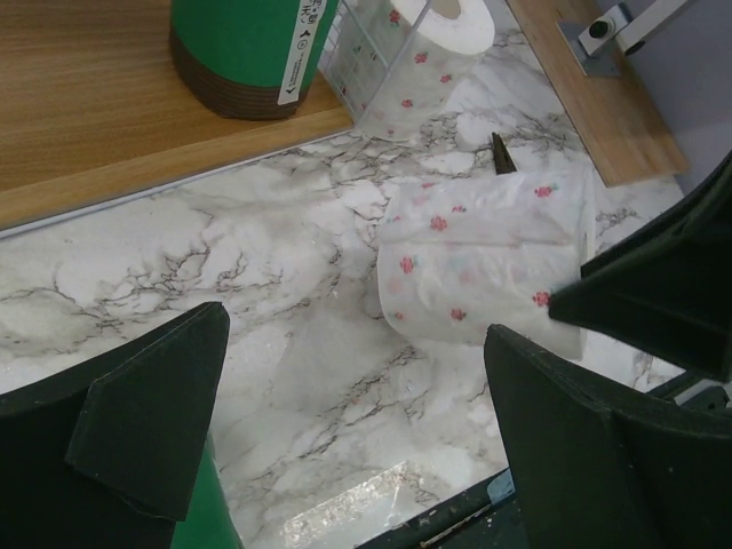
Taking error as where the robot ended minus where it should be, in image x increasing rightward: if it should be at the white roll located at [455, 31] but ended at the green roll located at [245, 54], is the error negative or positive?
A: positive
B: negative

B: negative

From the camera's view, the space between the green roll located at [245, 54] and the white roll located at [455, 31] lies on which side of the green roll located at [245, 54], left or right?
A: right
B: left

A: right

